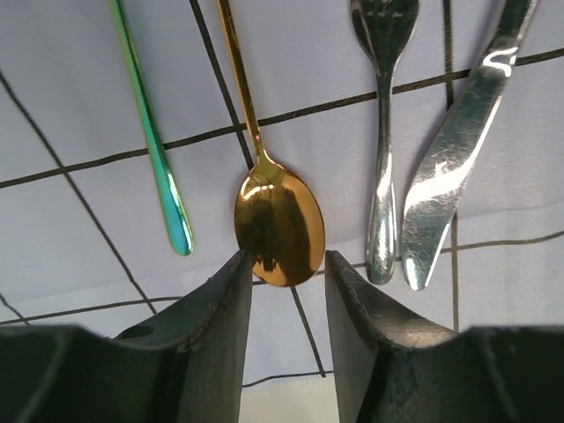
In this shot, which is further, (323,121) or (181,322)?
(323,121)

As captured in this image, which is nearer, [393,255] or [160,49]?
[160,49]

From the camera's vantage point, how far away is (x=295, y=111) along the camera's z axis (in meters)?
0.147

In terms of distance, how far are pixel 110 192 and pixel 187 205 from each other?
35 millimetres

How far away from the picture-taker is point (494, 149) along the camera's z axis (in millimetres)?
150

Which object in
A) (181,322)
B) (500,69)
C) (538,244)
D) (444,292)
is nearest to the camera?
(181,322)

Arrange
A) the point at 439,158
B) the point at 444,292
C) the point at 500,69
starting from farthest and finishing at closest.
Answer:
the point at 444,292 → the point at 439,158 → the point at 500,69

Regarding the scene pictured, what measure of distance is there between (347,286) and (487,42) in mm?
99

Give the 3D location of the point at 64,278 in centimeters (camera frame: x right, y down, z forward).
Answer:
(-11.7, 3.6, 20.6)

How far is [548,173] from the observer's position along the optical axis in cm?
15.4

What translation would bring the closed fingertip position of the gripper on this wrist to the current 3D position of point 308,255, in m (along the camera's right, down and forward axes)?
(0.010, 0.002, 0.026)

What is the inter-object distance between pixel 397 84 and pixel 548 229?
0.102m

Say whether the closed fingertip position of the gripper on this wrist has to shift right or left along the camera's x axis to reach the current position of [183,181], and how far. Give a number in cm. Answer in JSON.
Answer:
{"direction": "left", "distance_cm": 4.6}

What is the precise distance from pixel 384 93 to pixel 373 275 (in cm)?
9.1

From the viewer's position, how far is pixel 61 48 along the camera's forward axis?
14.0 cm

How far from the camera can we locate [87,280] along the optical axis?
20.6 cm

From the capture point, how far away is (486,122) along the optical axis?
0.468 feet

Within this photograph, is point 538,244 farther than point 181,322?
Yes

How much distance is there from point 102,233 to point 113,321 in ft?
0.215

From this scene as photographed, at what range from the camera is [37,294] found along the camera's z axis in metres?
0.214

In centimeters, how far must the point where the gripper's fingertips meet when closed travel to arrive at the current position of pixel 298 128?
5.2

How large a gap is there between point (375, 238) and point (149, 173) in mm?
106

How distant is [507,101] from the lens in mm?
139

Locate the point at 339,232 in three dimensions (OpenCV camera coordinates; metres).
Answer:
(0.027, 0.010, 0.178)

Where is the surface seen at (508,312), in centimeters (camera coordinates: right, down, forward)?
(12.3, 5.5, 20.1)

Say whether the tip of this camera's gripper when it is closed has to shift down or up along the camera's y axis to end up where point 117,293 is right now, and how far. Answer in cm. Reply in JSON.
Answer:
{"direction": "down", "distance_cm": 2.6}

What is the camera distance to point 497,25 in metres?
0.125
